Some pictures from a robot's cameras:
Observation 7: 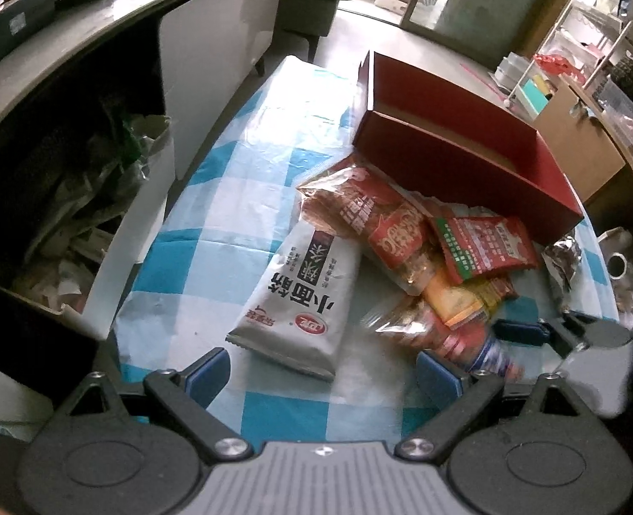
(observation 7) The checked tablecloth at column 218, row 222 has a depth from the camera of 24.0 centimeters.
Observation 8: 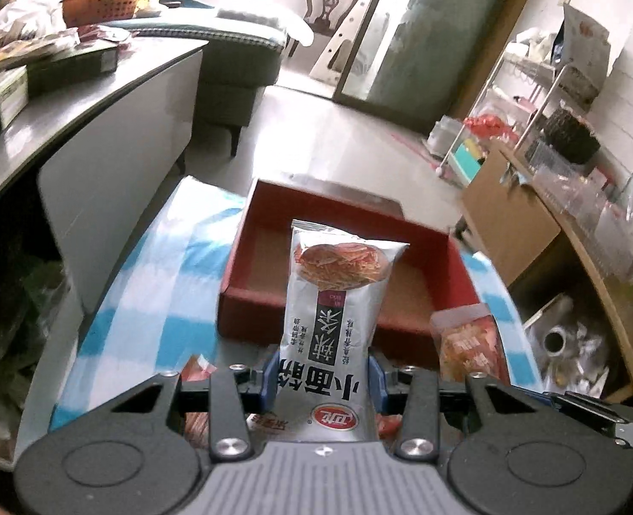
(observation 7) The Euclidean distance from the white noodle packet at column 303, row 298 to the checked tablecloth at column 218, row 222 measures 9.4 centimeters.
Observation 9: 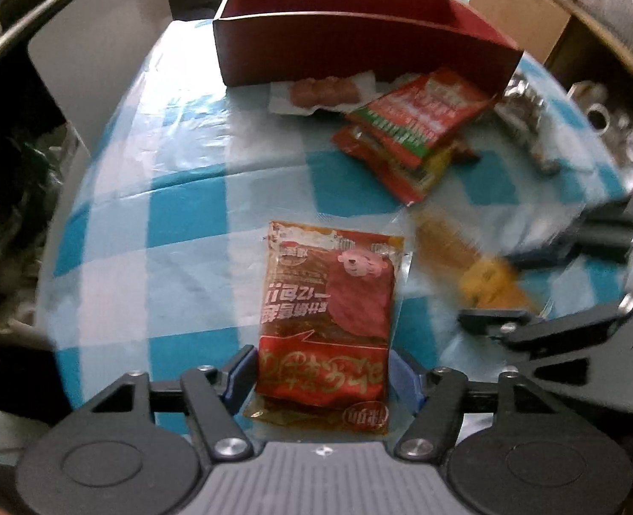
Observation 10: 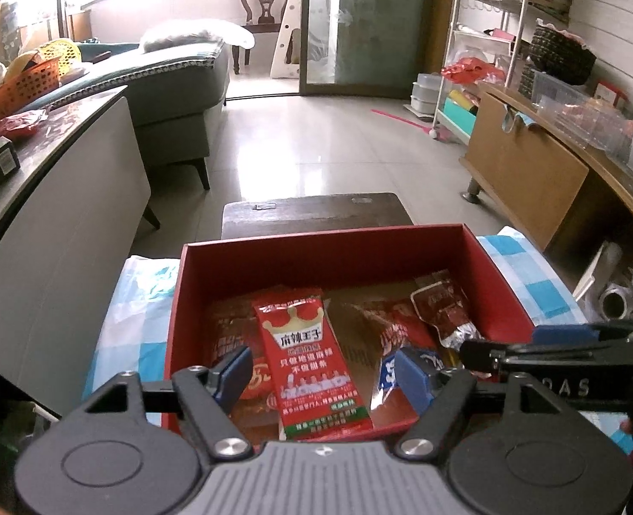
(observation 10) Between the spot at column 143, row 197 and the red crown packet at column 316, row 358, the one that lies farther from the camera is the spot at column 143, row 197.
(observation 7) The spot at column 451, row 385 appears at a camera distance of 9.9 centimeters.
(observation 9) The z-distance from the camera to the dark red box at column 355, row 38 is 21.7 centimeters.
